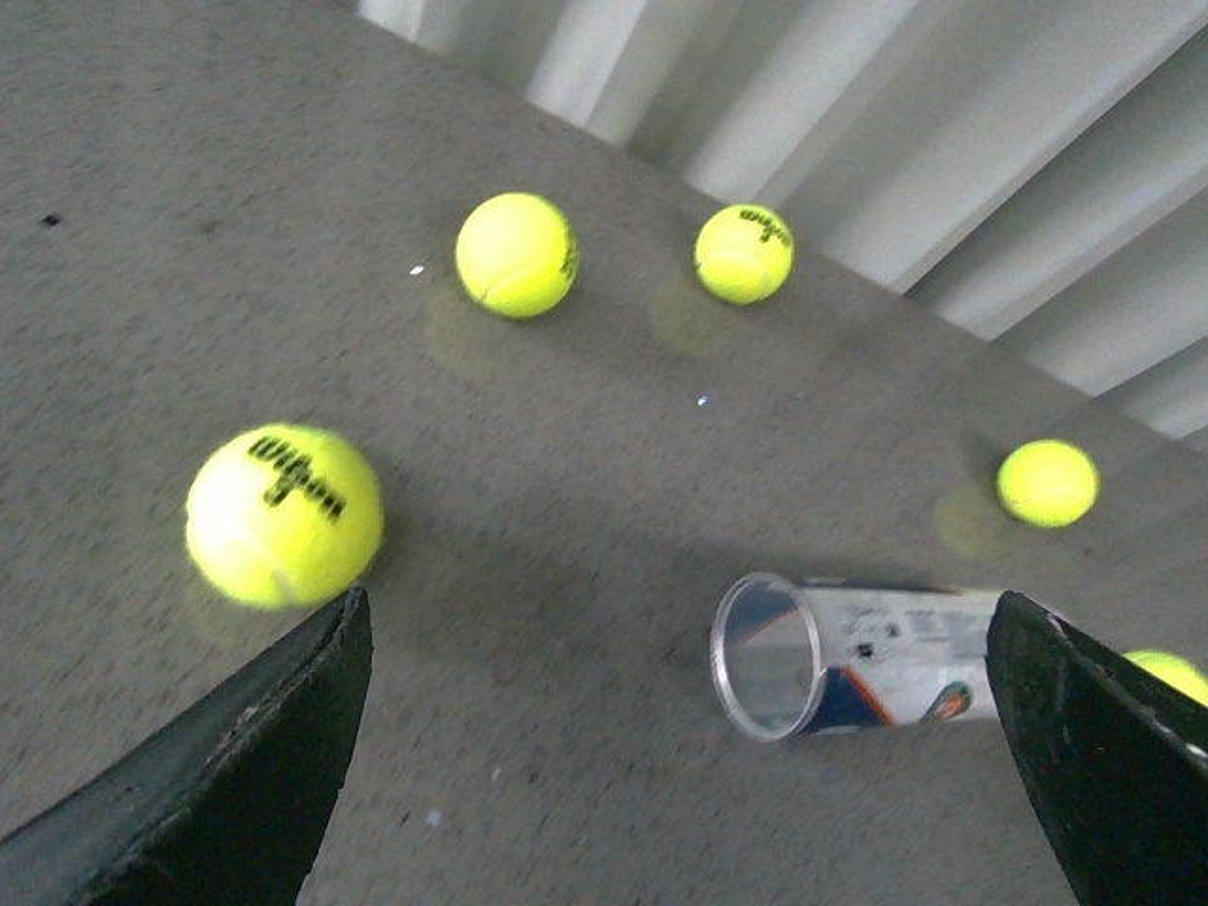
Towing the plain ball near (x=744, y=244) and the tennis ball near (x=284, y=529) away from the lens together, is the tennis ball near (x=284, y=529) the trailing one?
Yes
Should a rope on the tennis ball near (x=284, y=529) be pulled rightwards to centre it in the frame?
Yes
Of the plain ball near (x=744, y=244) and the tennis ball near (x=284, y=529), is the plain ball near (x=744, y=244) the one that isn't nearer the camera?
Yes
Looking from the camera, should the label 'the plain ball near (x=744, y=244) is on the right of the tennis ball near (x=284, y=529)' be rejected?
No
